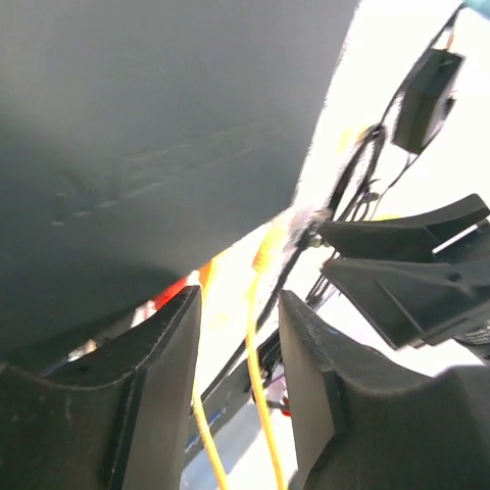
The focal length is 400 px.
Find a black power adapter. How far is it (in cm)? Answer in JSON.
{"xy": [428, 102], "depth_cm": 40.1}
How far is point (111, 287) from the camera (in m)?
0.116
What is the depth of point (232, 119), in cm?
11.8
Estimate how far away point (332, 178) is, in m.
0.338
